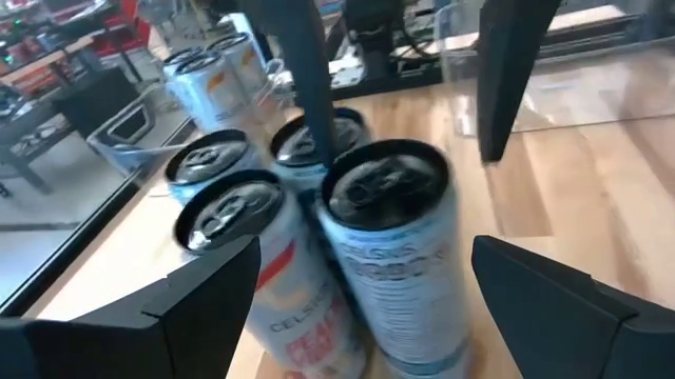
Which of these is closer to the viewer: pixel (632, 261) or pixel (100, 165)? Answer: pixel (632, 261)
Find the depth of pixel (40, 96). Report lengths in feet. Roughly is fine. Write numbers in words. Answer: nine feet
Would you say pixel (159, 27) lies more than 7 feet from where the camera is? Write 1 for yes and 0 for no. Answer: 1
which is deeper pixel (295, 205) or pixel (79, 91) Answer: pixel (79, 91)
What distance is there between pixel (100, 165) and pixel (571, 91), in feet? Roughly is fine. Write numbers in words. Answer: eleven feet
